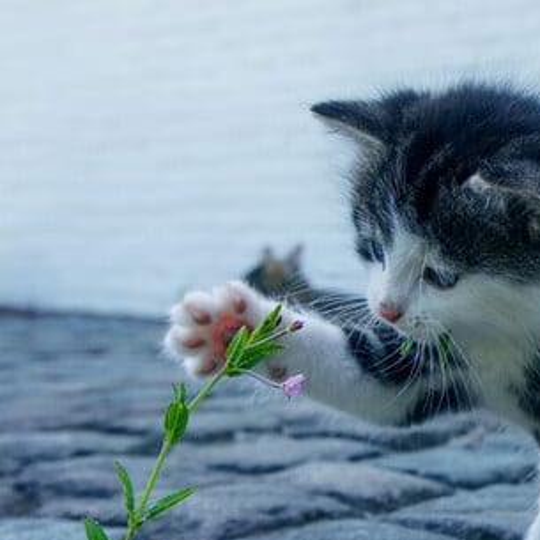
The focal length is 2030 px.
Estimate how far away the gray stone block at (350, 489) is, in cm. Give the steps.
Edges: (271, 477), (449, 490)
Real size ≈ 5.6 cm
Apparent size = sqrt((449 - 271)^2 + (490 - 477)^2) = 178 px
Depth = focal length * real size / apparent size = 2030 * 5.6 / 178 = 63.9 cm
